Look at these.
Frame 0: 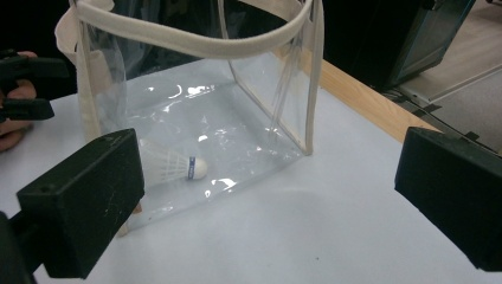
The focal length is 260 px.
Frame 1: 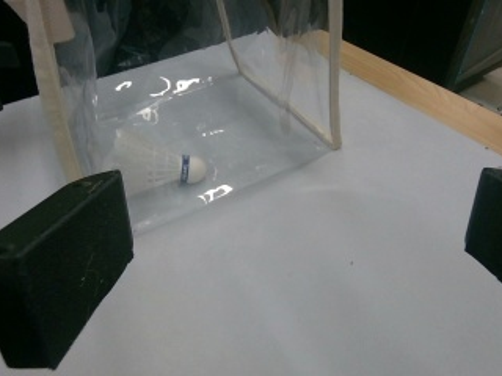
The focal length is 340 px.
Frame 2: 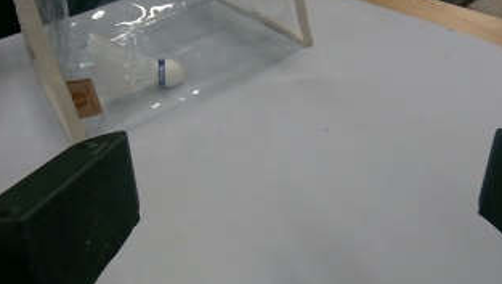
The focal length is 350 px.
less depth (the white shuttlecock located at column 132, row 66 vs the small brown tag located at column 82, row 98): the small brown tag
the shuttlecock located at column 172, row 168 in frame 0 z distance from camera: 12.0 in
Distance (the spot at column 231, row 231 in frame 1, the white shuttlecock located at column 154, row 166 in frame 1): 3.6 in
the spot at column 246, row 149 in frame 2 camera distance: 10.8 in
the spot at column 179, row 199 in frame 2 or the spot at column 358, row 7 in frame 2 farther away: the spot at column 358, row 7 in frame 2
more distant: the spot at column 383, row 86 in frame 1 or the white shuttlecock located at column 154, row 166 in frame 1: the spot at column 383, row 86 in frame 1
